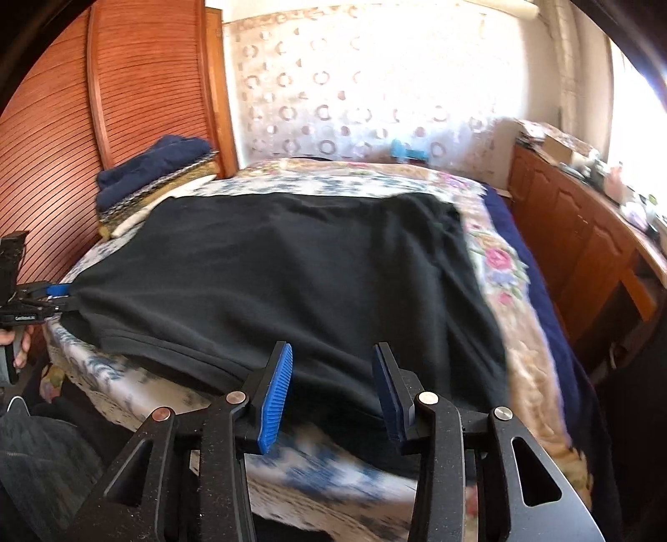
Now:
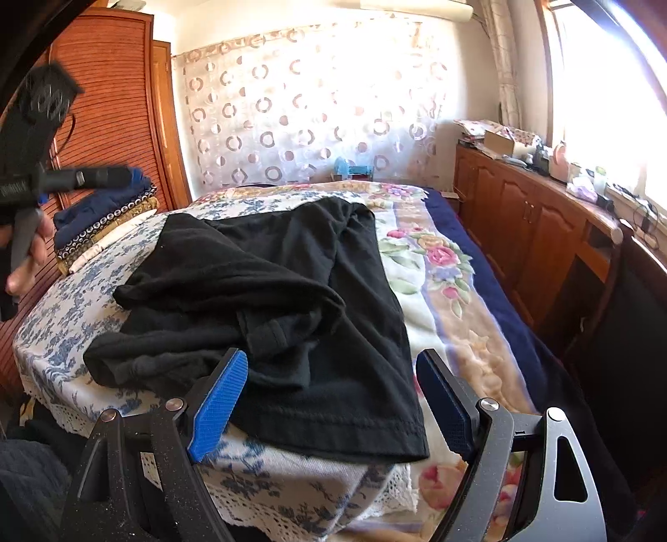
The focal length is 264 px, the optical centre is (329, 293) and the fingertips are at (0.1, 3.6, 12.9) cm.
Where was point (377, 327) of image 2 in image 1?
[481, 344]
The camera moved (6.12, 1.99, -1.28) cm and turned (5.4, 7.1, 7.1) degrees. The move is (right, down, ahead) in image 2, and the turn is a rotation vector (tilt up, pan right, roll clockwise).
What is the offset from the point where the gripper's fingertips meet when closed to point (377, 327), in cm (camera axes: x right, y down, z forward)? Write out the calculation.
In image 1: (481, 344)
Lens distortion: too large to triangulate
Estimated depth ≈ 19.0 cm
Right of the camera = (x - centre x) * depth / focal length = (377 - 329) * 19.0 / 264 = 3.5 cm
Down from the camera = (y - centre y) * depth / focal length = (327 - 293) * 19.0 / 264 = 2.4 cm
Offset = (right, down, depth) - fingertips = (3.5, 2.4, 19.0) - (0.1, 3.6, 12.9) = (3.4, -1.2, 6.1) cm
Would the fingertips close on that exact spot? no
